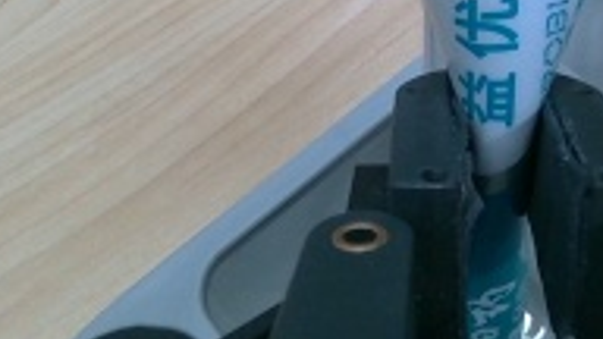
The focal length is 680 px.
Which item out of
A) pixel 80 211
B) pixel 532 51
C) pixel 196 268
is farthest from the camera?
pixel 80 211

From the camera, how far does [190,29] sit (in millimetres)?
288

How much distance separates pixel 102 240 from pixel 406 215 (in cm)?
19.3

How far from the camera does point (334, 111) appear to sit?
0.26 meters

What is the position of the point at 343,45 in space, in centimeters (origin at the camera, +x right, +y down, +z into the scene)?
(1.7, -5.0, 27.1)

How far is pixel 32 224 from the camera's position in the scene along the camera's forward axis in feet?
0.86

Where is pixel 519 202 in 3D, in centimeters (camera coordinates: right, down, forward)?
(3.2, 0.5, 9.6)

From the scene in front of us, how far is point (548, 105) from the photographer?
0.09 metres

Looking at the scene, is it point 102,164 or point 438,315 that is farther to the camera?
point 102,164

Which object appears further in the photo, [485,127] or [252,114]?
[252,114]

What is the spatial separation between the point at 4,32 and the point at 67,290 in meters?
0.12

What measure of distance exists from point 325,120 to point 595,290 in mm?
185

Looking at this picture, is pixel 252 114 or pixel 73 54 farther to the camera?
pixel 73 54

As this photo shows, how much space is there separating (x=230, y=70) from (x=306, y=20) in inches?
1.45

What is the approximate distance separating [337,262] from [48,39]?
0.853 feet

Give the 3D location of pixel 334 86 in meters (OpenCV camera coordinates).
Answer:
(0.013, -0.032, 0.264)

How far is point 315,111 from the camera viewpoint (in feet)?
0.85

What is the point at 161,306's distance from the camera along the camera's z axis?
0.11m

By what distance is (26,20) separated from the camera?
30.5 centimetres

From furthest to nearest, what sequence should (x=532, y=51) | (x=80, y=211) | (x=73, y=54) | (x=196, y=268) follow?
(x=73, y=54), (x=80, y=211), (x=196, y=268), (x=532, y=51)

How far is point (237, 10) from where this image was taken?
0.945 ft

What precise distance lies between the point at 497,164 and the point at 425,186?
2.0 centimetres

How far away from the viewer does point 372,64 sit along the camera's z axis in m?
0.27
